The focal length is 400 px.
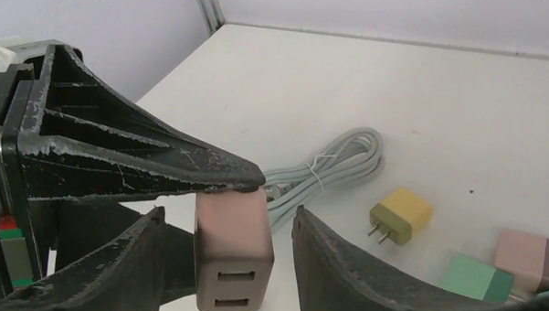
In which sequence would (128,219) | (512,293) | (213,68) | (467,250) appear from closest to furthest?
(128,219) < (512,293) < (467,250) < (213,68)

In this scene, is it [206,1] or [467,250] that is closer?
[467,250]

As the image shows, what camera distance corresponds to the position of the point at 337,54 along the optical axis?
2.137 ft

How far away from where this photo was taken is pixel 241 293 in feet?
0.454

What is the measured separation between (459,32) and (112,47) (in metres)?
0.552

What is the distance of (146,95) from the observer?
27.18 inches

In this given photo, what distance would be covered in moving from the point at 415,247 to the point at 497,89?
25.6 cm

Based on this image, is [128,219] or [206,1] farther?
[206,1]

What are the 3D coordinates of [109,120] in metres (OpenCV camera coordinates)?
(-0.070, -0.015, 0.162)

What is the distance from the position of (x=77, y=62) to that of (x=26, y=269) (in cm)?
9.3

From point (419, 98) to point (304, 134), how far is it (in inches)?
6.14

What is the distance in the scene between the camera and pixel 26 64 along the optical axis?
0.163 meters

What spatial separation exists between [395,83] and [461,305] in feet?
1.761

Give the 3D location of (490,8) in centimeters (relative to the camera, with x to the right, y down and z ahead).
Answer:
(28.0, -19.2, 55.2)

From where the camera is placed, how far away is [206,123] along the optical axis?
0.597m

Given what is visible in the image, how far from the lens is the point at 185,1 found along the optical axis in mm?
782

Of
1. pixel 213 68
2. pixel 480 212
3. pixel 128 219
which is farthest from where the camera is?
pixel 213 68

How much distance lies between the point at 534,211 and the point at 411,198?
0.365ft

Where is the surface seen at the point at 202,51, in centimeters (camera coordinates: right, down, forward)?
(-14.2, -20.0, 75.9)

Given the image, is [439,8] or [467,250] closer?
[467,250]

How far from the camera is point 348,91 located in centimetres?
57.7

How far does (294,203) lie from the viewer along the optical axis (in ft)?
1.436

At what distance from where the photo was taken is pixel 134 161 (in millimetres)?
125
